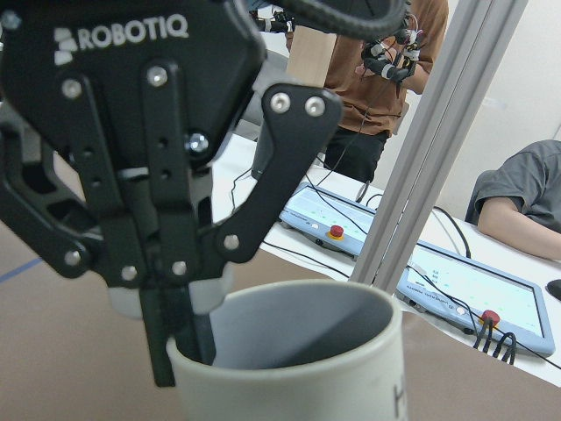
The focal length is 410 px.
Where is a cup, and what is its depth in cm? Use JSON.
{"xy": [298, 368], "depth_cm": 10.5}
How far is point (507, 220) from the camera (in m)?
1.099
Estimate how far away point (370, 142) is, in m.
1.540
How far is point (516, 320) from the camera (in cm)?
77.3
